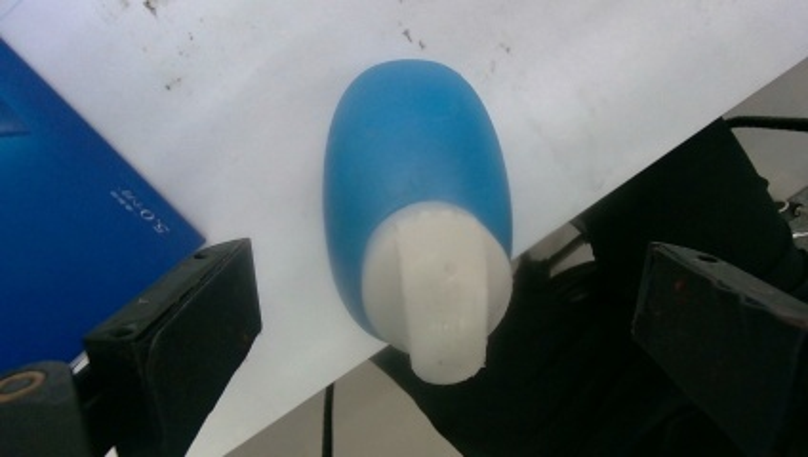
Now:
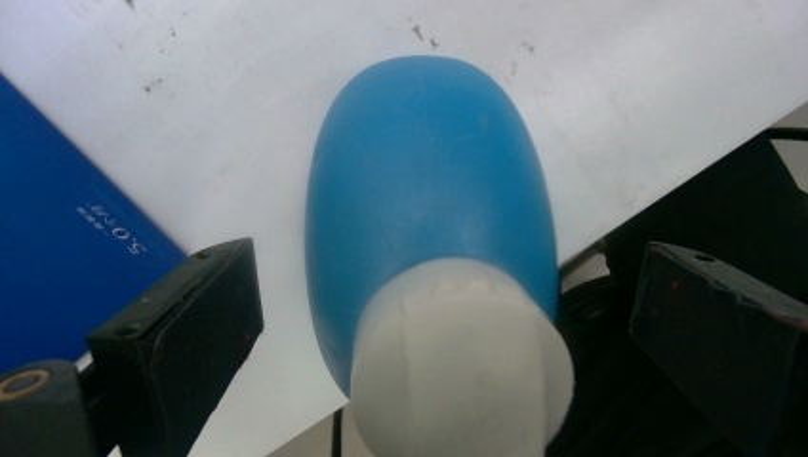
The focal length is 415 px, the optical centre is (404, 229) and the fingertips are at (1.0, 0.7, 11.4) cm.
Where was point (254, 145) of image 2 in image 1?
[263, 137]
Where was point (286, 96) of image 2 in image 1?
[292, 92]
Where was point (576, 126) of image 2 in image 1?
[549, 118]
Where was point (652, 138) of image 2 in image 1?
[617, 127]
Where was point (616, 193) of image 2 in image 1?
[586, 177]
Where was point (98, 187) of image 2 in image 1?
[124, 175]
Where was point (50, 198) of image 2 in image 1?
[88, 183]
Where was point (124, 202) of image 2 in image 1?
[148, 189]
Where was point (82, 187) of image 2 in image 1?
[112, 174]
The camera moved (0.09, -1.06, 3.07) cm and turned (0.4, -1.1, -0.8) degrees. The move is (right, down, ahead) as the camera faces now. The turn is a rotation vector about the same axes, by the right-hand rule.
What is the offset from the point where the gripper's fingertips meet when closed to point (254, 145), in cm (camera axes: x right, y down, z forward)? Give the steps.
Match in image 1: (263, 137)
Lens distortion: small
Without the rotation = (263, 137) rotated by (-0.4, 1.1, 0.8) degrees = (273, 139)
Disparity in x = 273 - 254 = 19 px
Pixels from centre = 273 - 404 = -131 px
Depth = (focal length * move right - pixels from centre * move ahead) / disparity = (415 * 0.09 - (-131) * 3.07) / 19 = (37.35 - (-402.17)) / 19 = 439.52 / 19 = 23.1 cm
Right of the camera = (x - centre x) * depth / focal length = (254 - 404) * 23.1 / 415 = -8.3 cm
Down from the camera = (y - centre y) * depth / focal length = (145 - 229) * 23.1 / 415 = -4.7 cm
Offset = (right, down, depth) - fingertips = (-8.3, -4.7, 23.1) - (1.0, 0.7, 11.4) = (-9.3, -5.4, 11.7) cm
Between the fingers? no
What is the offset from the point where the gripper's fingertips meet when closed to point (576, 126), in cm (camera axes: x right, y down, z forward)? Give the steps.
Match in image 1: (549, 118)
Lens distortion: small
Without the rotation = (549, 118) rotated by (-0.4, 1.1, 0.8) degrees = (559, 122)
Disparity in x = 559 - 576 = -17 px
Pixels from centre = 559 - 404 = 155 px
Depth = (focal length * move right - pixels from centre * move ahead) / disparity = (415 * 0.09 - 155 * 3.07) / (-17) = (37.35 - 475.85) / (-17) = -438.5 / (-17) = 25.8 cm
Right of the camera = (x - centre x) * depth / focal length = (576 - 404) * 25.8 / 415 = 10.7 cm
Down from the camera = (y - centre y) * depth / focal length = (126 - 229) * 25.8 / 415 = -6.4 cm
Offset = (right, down, depth) - fingertips = (10.7, -6.4, 25.8) - (1.0, 0.7, 11.4) = (9.7, -7.1, 14.4) cm
Between the fingers? no
